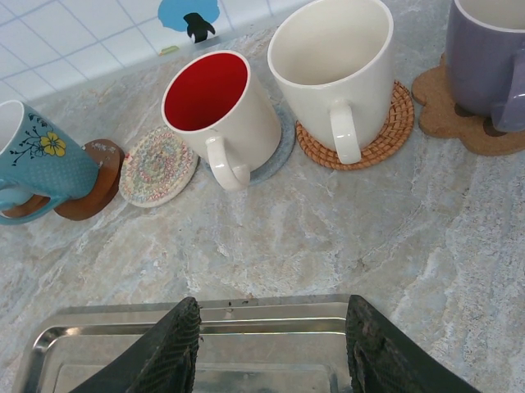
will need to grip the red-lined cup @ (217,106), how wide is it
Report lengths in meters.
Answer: Width-wise, the red-lined cup @ (217,106) comes in at 0.077 meters.
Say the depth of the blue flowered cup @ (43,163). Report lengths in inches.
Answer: The depth of the blue flowered cup @ (43,163) is 12.4 inches.
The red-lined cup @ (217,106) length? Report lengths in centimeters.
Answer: In the real world, the longest dimension of the red-lined cup @ (217,106) is about 11.0 centimeters.
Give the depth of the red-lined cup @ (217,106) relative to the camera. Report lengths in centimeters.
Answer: The z-distance from the camera to the red-lined cup @ (217,106) is 31.5 centimeters.
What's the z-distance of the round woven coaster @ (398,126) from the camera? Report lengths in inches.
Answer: Measured from the camera, the round woven coaster @ (398,126) is 10.9 inches away.
